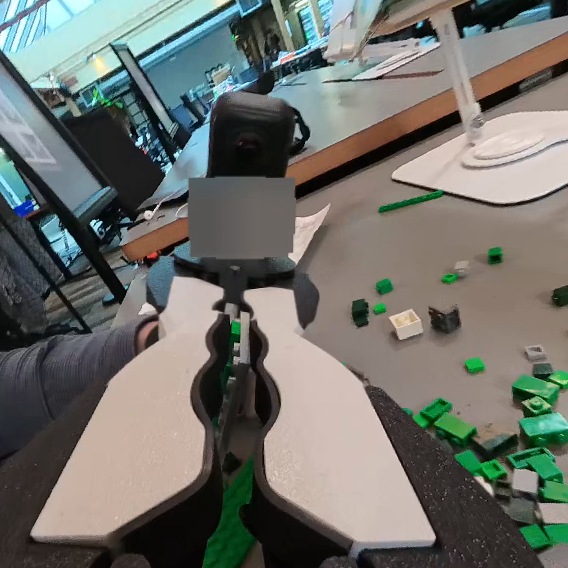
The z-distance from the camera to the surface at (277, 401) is 3.5 inches.
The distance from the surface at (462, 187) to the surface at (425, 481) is 16.7 inches.
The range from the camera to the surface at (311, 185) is 26.7 inches.
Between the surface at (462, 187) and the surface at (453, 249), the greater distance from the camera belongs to the surface at (462, 187).
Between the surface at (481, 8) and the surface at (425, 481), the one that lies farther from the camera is the surface at (481, 8).
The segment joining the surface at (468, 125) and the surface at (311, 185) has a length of 8.9 inches.
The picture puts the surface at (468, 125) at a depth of 21.0 inches.
